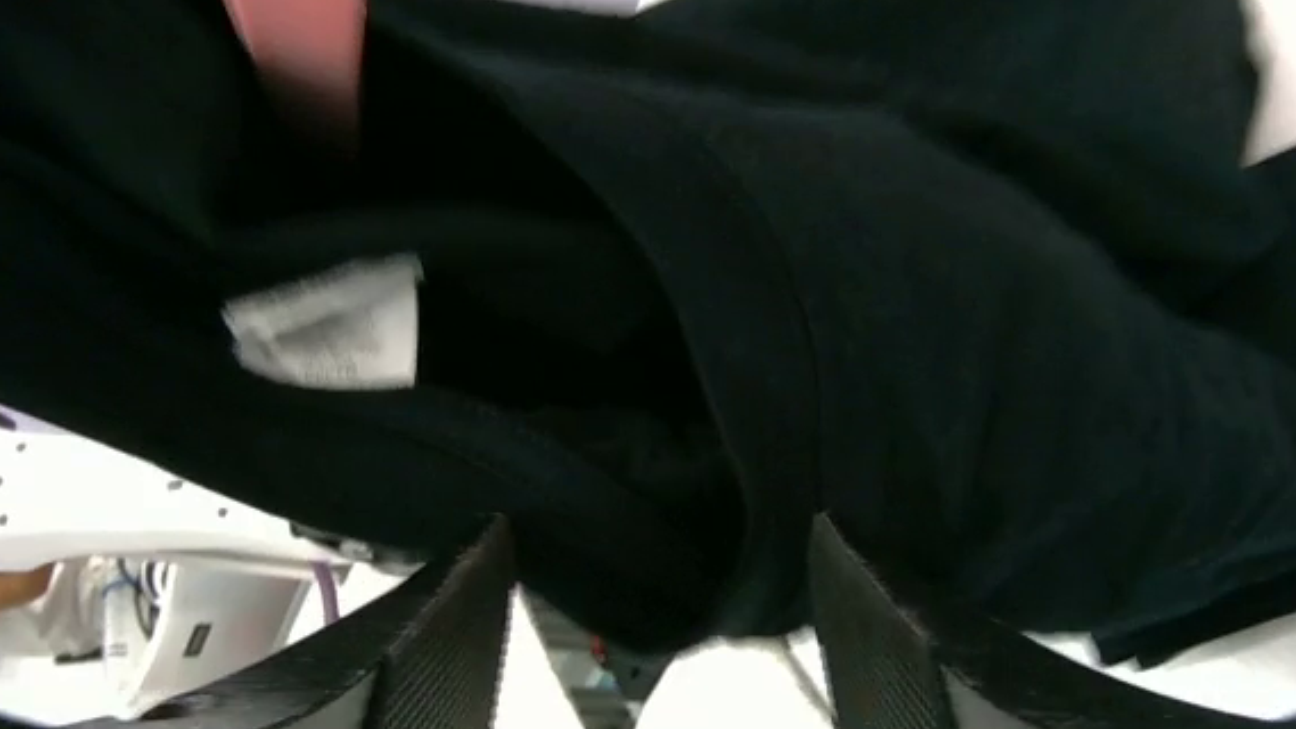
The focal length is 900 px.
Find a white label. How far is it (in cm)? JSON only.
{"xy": [342, 329], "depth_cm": 13.0}
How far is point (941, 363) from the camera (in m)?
0.16
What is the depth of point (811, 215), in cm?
15.5
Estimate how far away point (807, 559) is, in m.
0.16
